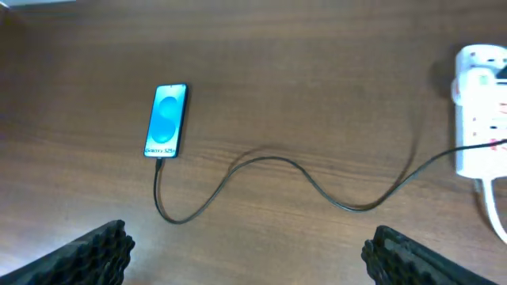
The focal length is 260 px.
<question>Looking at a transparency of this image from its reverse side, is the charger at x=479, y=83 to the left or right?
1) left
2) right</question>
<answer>1</answer>
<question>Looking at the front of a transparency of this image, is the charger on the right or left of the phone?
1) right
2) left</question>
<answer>1</answer>
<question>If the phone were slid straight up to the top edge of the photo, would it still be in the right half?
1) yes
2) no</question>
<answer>2</answer>
